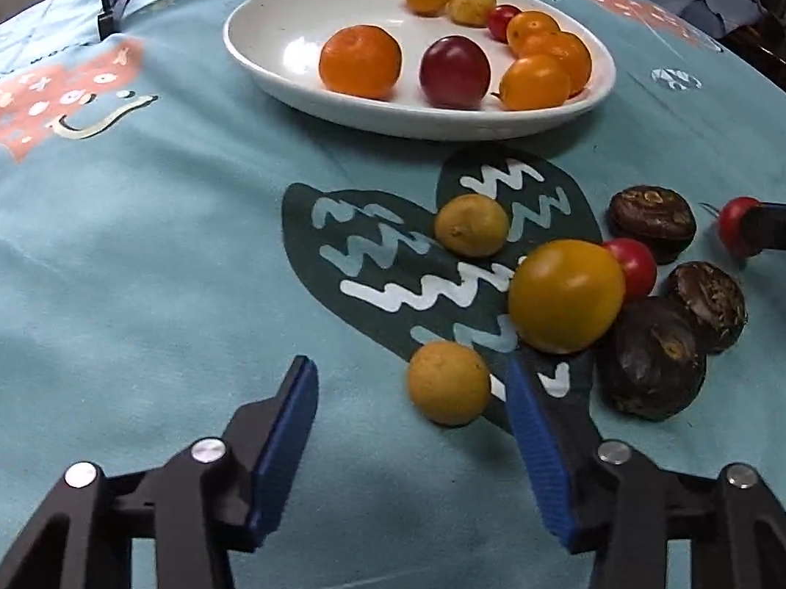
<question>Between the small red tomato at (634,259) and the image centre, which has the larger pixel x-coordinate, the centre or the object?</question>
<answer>the object</answer>
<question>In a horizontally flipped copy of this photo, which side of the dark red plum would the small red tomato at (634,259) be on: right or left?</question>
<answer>left</answer>
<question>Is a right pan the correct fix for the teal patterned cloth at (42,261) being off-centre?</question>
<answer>no</answer>
